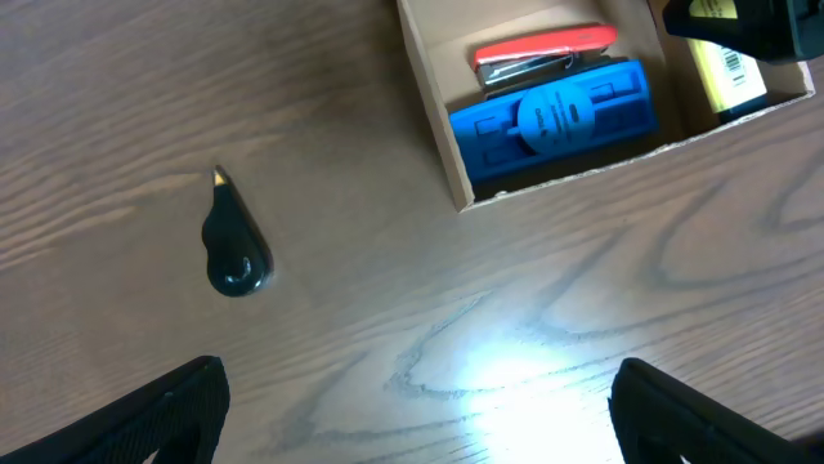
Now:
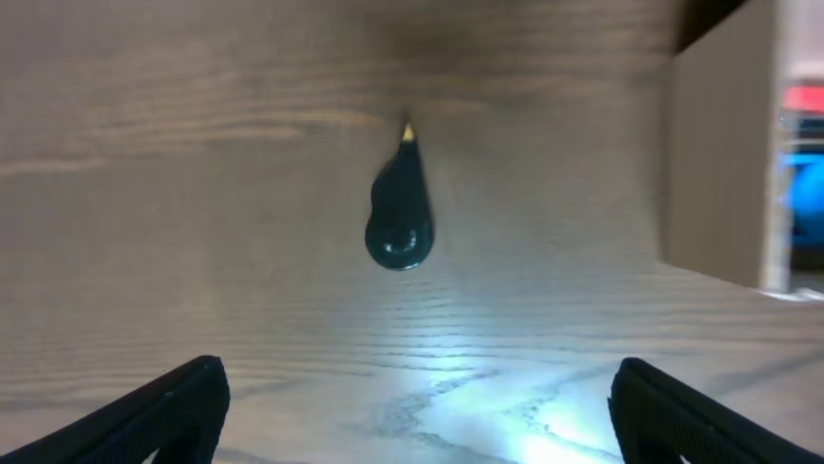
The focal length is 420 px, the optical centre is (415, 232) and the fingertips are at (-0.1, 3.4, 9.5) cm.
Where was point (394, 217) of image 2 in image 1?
[226, 252]
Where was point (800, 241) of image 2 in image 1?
[536, 160]
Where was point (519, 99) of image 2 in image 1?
[302, 121]
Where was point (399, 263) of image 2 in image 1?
[244, 289]
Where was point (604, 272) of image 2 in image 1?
[419, 237]
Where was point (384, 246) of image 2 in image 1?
[226, 279]
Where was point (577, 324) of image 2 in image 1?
[414, 288]
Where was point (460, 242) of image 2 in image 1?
[294, 254]
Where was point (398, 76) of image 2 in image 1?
[199, 135]
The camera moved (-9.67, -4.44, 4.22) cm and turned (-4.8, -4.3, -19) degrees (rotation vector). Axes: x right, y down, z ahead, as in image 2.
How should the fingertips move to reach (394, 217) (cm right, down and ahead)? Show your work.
In image 1: (226, 252)
Lens distortion: small
With the camera's turn undone = (226, 252) rotated by (4.8, 4.3, 19) degrees = (271, 161)
Parallax in x = 271 − 394 = -123 px
Pixels from centre = 271 − 415 = -144 px
Depth = (focal length × move right − pixels from centre × move ahead) / parallax = (420 × (-9.67) − (-144) × 4.22) / (-123) = (-4061.4 − (-607.68)) / (-123) = -3453.72 / (-123) = 28.1 cm
Right of the camera = (x − centre x) × depth / focal length = (394 − 415) × 28.1 / 420 = -1.4 cm
Down from the camera = (y − centre y) × depth / focal length = (217 − 232) × 28.1 / 420 = -1.0 cm
Offset = (right, down, depth) − fingertips = (-1.4, -1.0, 28.1) − (-0.1, 3.4, 9.5) = (-1.3, -4.4, 18.6) cm
Between the fingers? no
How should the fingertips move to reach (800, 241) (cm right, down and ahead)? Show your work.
In image 1: (536, 160)
Lens distortion: small
With the camera's turn undone = (536, 160) rotated by (4.8, 4.3, 19) degrees = (596, 172)
Parallax in x = 596 − 800 = -204 px
Pixels from centre = 596 − 415 = 181 px
Depth = (focal length × move right − pixels from centre × move ahead) / parallax = (420 × (-9.67) − 181 × 4.22) / (-204) = (-4061.4 − 763.82) / (-204) = -4825.22 / (-204) = 23.7 cm
Right of the camera ≈ 22.1 cm
Down from the camera ≈ 0.5 cm
Offset = (right, down, depth) − fingertips = (22.1, 0.5, 23.7) − (-0.1, 3.4, 9.5) = (22.2, -2.9, 14.2) cm
Between the fingers? no
